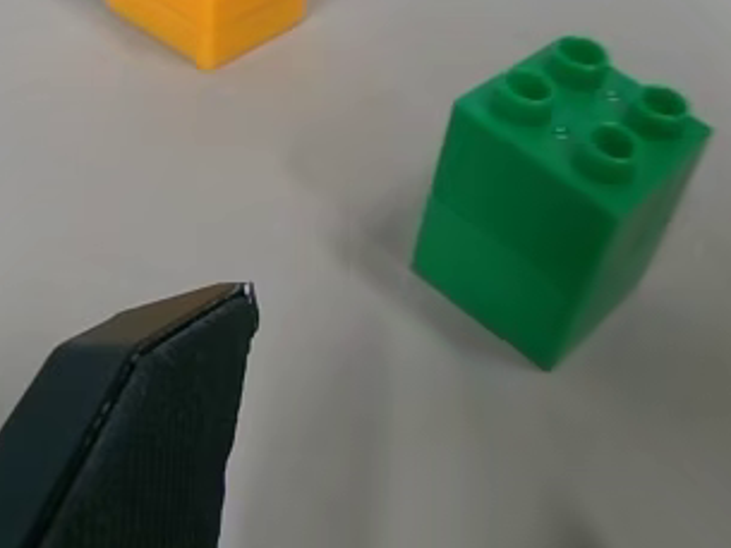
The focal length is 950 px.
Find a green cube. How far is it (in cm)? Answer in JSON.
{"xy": [569, 159], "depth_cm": 13.8}
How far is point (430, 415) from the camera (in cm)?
14.6
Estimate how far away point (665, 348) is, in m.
0.17
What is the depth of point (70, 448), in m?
0.06
